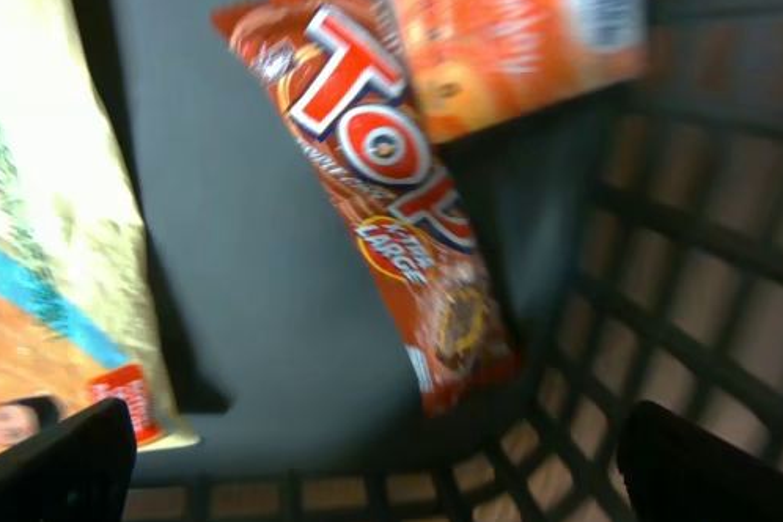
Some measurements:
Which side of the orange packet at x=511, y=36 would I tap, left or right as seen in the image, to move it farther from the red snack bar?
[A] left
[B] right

A

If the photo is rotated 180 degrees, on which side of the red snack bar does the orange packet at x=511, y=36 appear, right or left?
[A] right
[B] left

B

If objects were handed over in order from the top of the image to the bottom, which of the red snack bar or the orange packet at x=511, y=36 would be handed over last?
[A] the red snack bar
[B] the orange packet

A

